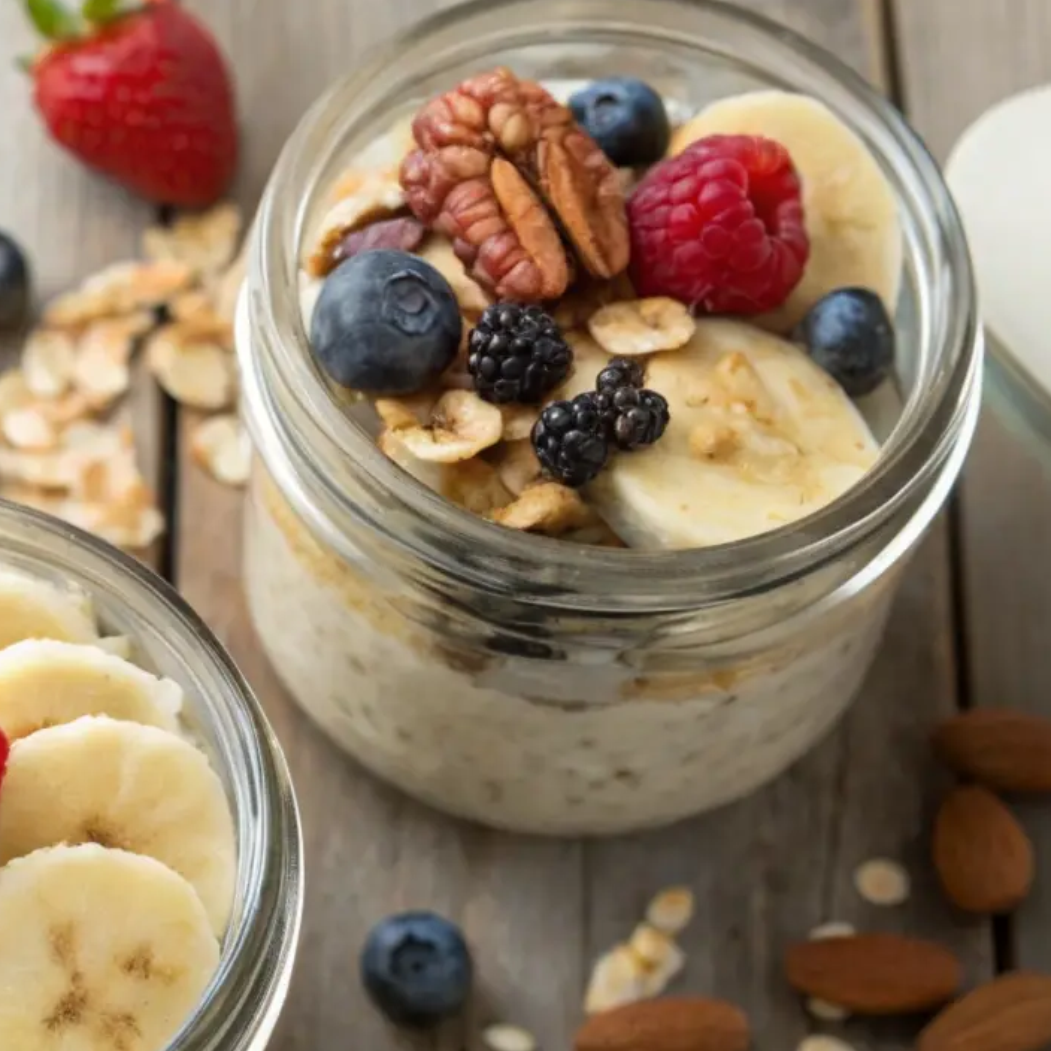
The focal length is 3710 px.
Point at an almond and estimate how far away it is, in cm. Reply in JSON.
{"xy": [877, 974], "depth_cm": 50.5}
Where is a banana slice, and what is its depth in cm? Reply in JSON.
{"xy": [729, 441], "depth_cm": 45.7}
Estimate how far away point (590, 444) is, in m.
0.446
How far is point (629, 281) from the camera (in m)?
0.468
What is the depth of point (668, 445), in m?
0.458
